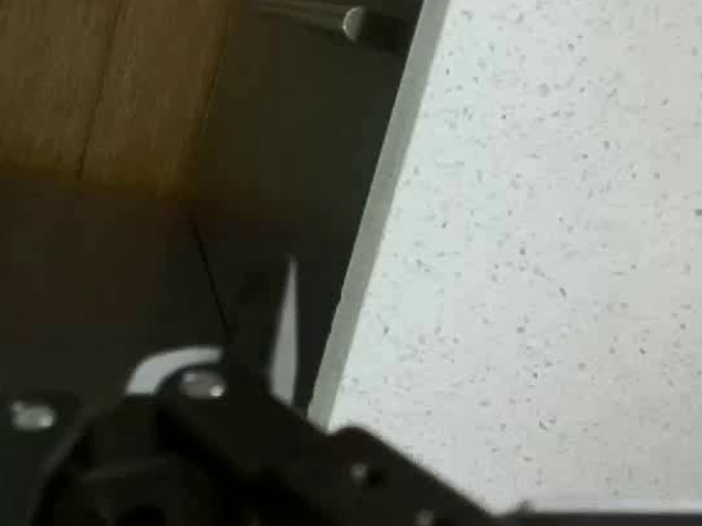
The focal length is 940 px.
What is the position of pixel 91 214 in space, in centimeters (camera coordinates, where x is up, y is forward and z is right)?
(5.8, 112.2, -30.7)

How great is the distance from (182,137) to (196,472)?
4.369ft

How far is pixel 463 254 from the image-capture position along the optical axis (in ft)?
1.251

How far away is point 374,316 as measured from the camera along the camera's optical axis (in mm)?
380

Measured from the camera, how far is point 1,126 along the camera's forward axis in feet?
4.390

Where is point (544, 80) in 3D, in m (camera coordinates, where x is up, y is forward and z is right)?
(0.073, 0.370, 0.077)

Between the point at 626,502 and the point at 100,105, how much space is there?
3.626 feet

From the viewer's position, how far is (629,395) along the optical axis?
41.7cm

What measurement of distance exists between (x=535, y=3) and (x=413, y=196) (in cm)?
9.0

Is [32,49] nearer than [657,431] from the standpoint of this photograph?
No

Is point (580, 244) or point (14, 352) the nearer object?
point (580, 244)

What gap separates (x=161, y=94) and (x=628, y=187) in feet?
3.569

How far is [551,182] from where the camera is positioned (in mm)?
381

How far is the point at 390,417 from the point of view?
39.4cm

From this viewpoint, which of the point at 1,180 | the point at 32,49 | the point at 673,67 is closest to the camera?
the point at 673,67

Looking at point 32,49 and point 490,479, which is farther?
point 32,49

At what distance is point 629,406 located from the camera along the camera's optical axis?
0.418 metres

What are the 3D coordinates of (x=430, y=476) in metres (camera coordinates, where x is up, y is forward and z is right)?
(-0.021, 0.093, 0.008)

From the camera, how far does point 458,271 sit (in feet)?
1.255

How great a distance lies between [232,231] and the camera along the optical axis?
0.876 m

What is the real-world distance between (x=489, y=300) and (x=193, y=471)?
0.944ft

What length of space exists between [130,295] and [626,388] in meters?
0.532

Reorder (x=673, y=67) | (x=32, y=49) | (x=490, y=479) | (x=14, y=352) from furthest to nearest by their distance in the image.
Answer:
(x=32, y=49), (x=14, y=352), (x=490, y=479), (x=673, y=67)
